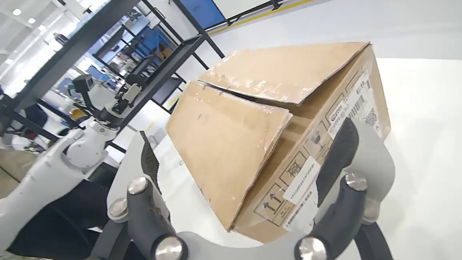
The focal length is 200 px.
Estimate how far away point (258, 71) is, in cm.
28.2
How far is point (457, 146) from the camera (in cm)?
23.3
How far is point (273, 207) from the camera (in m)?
0.188
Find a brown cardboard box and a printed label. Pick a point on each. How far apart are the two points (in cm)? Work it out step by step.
Brown cardboard box: at (253, 131), depth: about 19.6 cm
Printed label: at (301, 182), depth: about 20.0 cm
Difference across the image: about 7.2 cm
Depth difference = 20.0 - 19.6 = 0.4 cm
Straight-line distance = sqrt(difference across the image^2 + depth difference^2) = sqrt(7.2^2 + 0.4^2) = 7.2 cm
